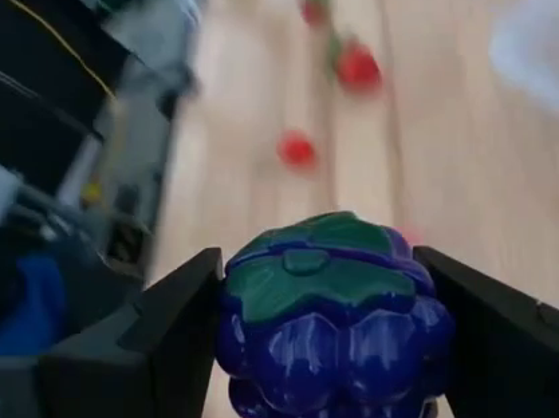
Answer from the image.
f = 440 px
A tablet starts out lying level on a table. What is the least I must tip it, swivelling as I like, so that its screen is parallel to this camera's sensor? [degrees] 42 deg
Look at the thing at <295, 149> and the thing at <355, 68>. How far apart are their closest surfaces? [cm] 4.5 cm
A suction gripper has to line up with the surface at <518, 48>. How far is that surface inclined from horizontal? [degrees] 1 deg
